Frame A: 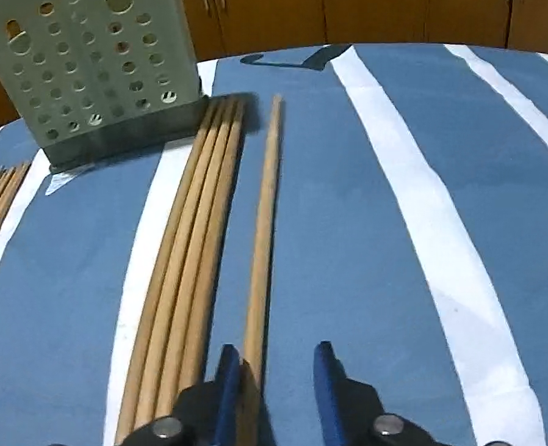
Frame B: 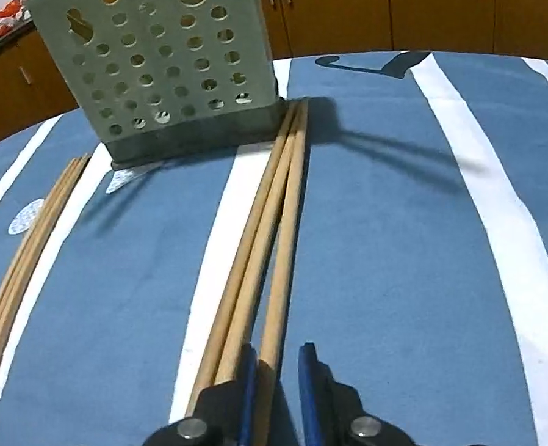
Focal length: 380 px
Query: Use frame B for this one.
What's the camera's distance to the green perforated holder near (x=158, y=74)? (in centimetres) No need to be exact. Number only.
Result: 21
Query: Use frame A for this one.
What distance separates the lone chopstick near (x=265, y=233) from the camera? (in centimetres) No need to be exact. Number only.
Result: 17
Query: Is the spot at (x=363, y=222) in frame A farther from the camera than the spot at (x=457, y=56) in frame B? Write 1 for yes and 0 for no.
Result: 0
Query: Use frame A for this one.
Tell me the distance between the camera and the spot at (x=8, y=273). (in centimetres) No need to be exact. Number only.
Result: 18
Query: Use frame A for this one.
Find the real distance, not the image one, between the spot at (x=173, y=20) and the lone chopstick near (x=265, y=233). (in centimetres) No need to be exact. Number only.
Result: 14
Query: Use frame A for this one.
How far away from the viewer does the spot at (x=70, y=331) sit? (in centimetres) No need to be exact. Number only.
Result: 15
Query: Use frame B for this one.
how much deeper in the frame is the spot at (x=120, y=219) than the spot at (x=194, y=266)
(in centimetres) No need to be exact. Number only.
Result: 4
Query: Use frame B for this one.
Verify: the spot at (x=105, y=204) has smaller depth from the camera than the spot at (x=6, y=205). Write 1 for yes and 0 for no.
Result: 1
